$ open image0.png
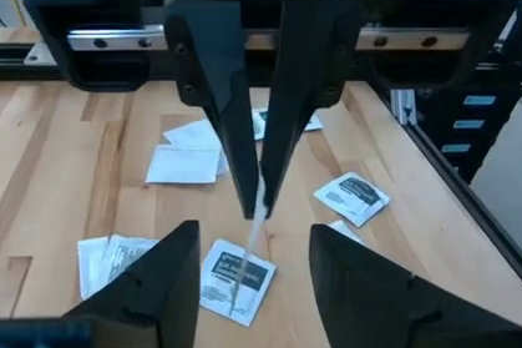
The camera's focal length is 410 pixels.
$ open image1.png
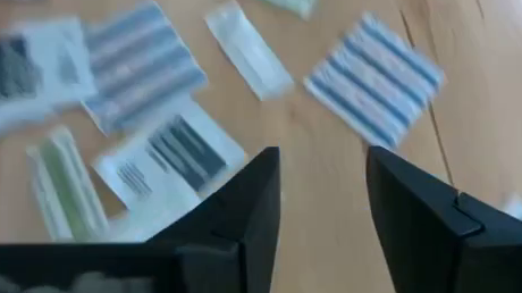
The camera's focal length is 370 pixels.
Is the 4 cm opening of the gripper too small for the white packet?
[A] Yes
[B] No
[B] No
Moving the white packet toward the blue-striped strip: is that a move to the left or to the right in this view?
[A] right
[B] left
[A] right
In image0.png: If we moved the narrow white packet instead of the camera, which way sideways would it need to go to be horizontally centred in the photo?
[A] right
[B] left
[B] left
